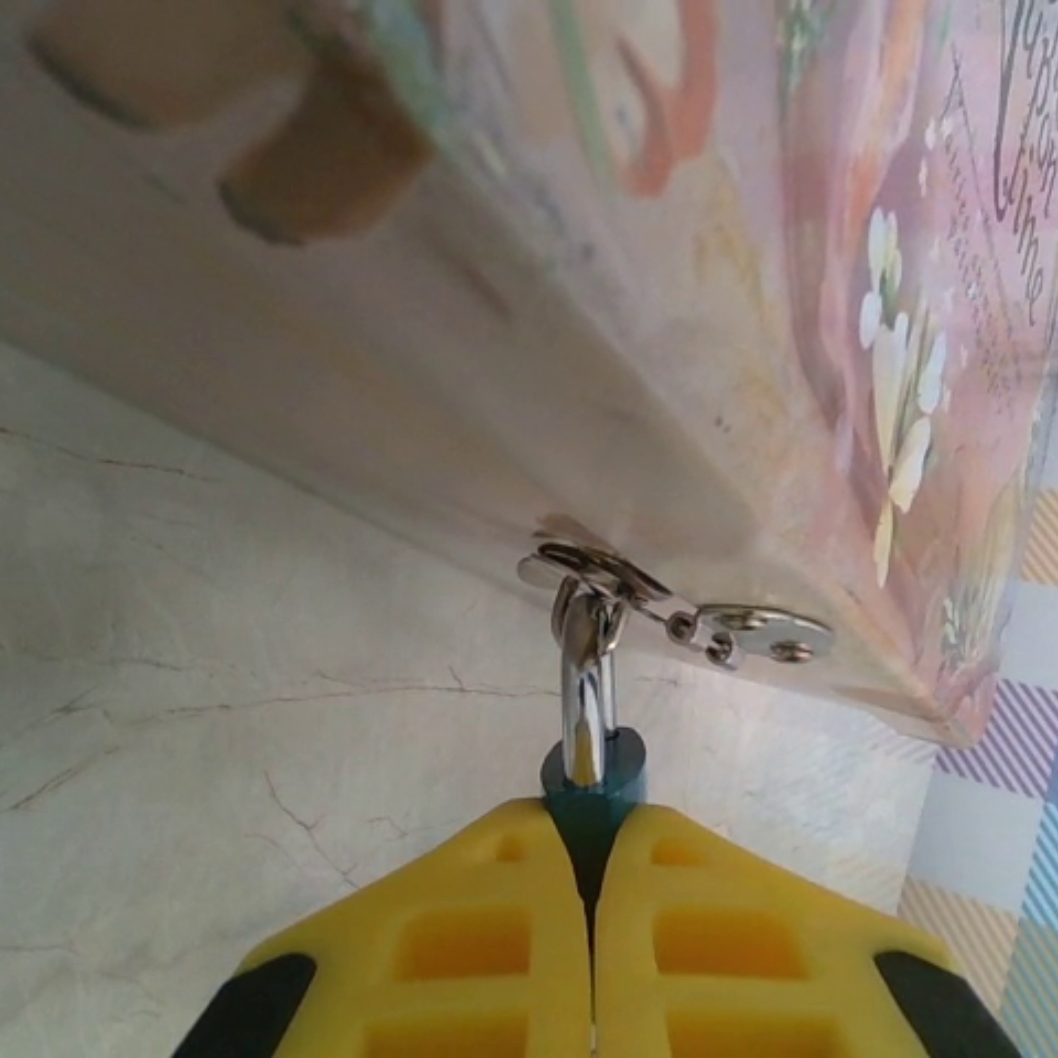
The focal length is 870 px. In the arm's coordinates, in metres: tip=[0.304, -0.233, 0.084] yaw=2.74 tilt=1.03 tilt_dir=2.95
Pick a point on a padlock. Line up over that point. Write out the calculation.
Padlock: pixel (594, 776)
Going straight down, the gripper lands at: (209, 713)
Gap right in the picture ≈ 0.000 m
Gap up in the picture ≈ 0.011 m, after correcting for the viewing angle (in raw pixels, the point is below the landing spot)
Picture right, in the arm's axes = (cos(yaw), sin(yaw)) = (cos(2.74), sin(2.74)) = (-0.920, 0.391)
Picture up, in the arm's axes = (-sin(yaw), cos(yaw)) = (-0.391, -0.920)
Move = gap right * picture right + gap up * picture up = 0.000 * (-0.920, 0.391) + 0.011 * (-0.391, -0.920) = (-0.004, -0.010) m
New position = tip + move = (0.304, -0.233) + (-0.004, -0.010) = (0.300, -0.243) m
Length of the move = sqrt((-0.004)^2 + (-0.010)^2) = 0.011 m
Lined up already (within 0.02 m)? 0.011 < 0.02, so yes
